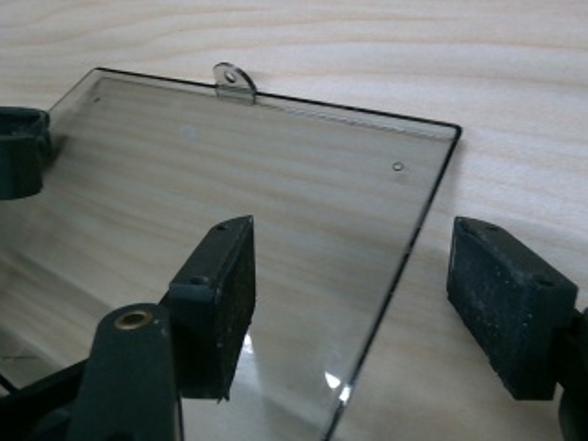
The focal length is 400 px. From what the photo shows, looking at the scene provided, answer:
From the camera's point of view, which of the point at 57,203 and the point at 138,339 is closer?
the point at 138,339

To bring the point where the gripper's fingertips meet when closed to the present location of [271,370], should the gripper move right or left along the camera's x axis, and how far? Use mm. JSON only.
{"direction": "left", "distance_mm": 23}

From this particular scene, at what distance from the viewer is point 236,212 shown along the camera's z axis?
0.151 m

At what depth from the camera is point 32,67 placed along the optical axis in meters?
0.241

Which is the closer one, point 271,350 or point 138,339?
point 138,339

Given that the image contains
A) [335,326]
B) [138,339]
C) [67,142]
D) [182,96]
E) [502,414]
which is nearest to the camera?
[138,339]

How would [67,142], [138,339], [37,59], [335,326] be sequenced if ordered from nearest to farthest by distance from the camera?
[138,339] < [335,326] < [67,142] < [37,59]

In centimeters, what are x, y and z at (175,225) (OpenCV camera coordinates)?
(-4.7, 0.2, 16.2)

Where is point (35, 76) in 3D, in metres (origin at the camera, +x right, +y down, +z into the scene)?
(-0.147, -0.083, 0.237)

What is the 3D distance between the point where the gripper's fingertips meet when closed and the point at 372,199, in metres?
0.024

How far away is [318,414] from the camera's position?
118 mm

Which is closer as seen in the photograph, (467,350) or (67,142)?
(467,350)

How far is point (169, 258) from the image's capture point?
0.520 feet

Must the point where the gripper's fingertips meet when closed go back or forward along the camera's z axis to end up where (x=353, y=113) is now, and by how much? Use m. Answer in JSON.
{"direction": "forward", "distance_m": 0.029}

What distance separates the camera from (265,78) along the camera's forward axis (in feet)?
0.533

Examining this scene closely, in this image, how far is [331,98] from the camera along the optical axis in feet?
0.480

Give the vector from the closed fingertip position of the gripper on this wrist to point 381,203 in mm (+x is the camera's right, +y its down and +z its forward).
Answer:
(12, -12, 16)

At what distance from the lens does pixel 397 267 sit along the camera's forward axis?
0.392 feet

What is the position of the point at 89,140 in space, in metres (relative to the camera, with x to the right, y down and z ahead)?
(-0.099, -0.039, 0.200)

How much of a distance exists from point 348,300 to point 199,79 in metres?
0.118

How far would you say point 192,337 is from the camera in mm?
72

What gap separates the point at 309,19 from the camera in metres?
0.161

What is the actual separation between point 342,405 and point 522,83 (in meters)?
0.111

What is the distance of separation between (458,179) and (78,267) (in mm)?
160

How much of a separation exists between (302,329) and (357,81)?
0.089m

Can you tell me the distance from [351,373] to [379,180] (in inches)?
2.39

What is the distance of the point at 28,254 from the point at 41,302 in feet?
0.091
